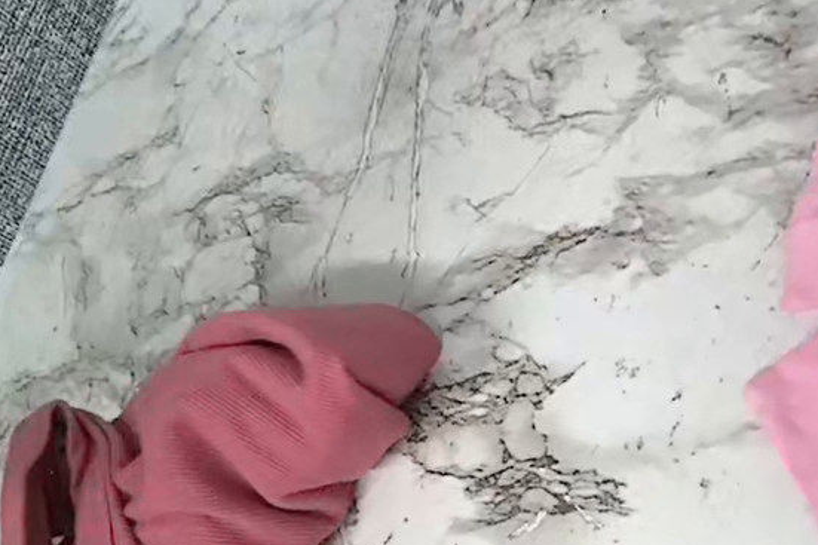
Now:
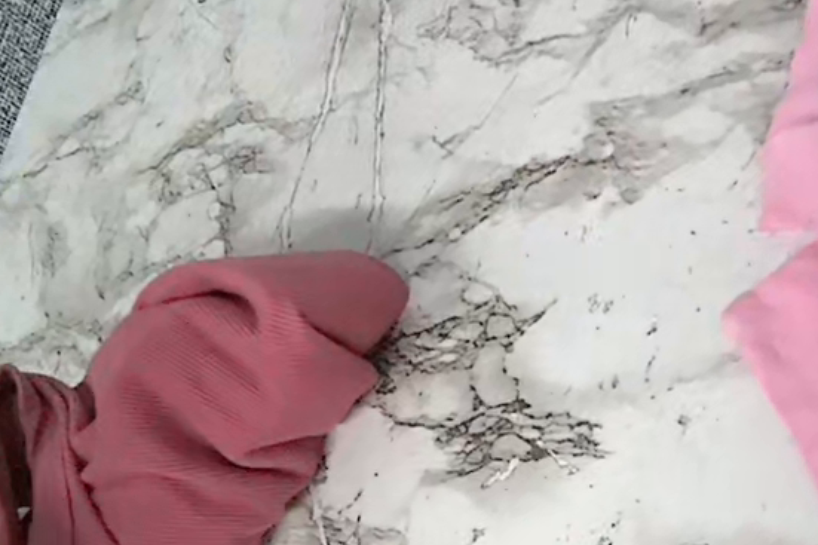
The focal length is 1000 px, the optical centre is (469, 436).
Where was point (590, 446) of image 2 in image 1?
[614, 503]
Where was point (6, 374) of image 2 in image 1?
[57, 412]
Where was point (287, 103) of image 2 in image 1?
[324, 157]
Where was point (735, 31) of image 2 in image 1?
[760, 120]
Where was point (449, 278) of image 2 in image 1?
[480, 335]
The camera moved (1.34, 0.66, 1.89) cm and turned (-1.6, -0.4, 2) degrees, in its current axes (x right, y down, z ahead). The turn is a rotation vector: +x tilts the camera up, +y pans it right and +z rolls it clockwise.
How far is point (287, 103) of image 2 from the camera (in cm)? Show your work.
Match in image 1: (324, 157)
Lens distortion: small, but non-square pixels can throw off triangulation
Depth by eye ≈ 47.7 cm
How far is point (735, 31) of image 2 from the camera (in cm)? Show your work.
Match in image 1: (760, 120)
Lens distortion: small, but non-square pixels can throw off triangulation
Depth by eye ≈ 32.1 cm
